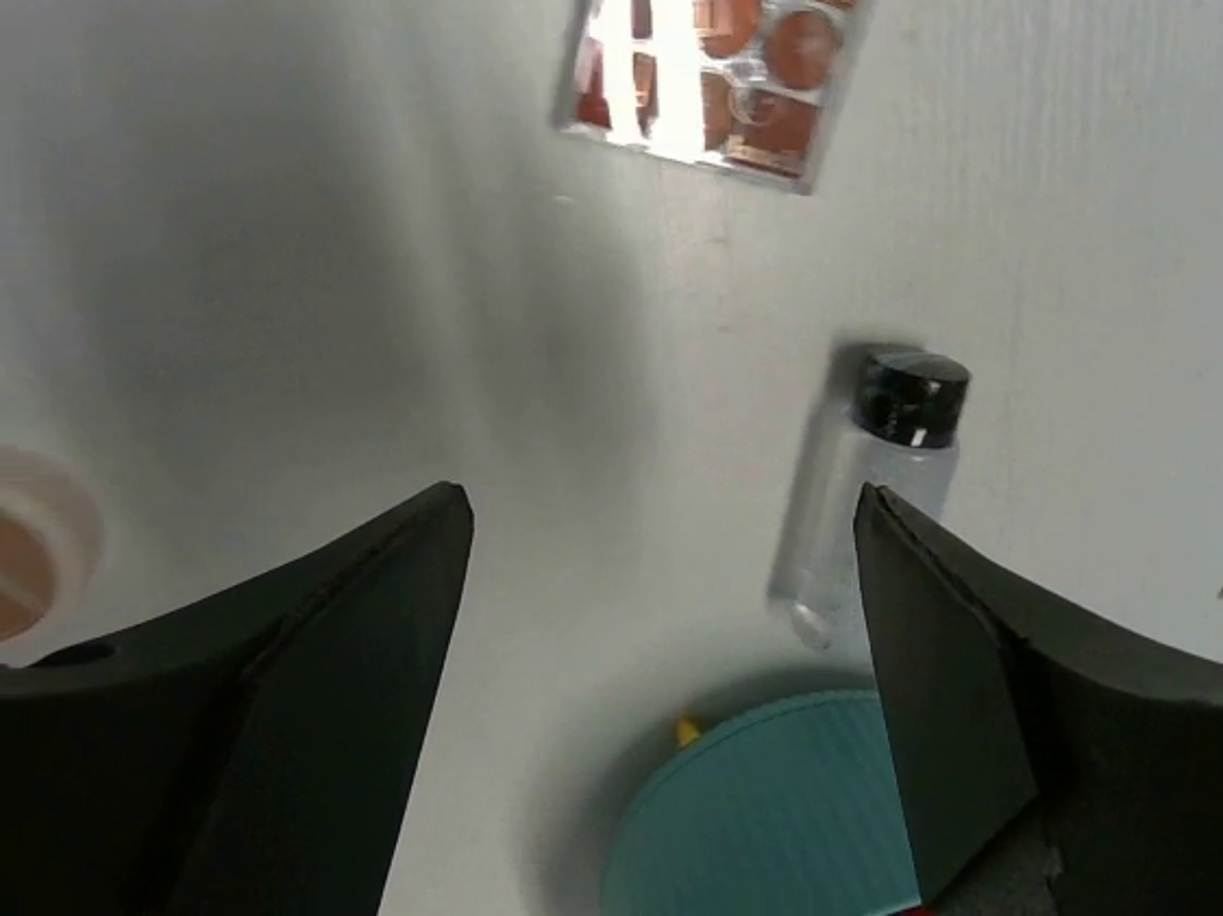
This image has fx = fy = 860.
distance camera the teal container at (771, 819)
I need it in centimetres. around 23.2 centimetres
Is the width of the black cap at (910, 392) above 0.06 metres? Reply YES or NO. NO
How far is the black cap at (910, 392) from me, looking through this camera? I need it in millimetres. around 225 millimetres
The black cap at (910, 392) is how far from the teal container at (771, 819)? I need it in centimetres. around 12.2 centimetres
